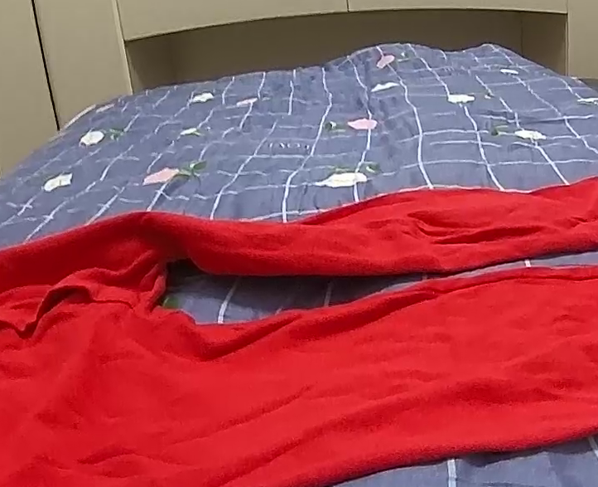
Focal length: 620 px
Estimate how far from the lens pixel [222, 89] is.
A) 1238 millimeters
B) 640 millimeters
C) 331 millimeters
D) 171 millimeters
A
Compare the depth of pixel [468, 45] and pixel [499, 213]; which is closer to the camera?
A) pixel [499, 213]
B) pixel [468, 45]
A
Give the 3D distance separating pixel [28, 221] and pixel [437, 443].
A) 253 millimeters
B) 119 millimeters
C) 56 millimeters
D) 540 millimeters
D
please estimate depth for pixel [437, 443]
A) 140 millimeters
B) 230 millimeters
B
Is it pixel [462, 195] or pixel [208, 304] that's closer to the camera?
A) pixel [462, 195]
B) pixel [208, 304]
B
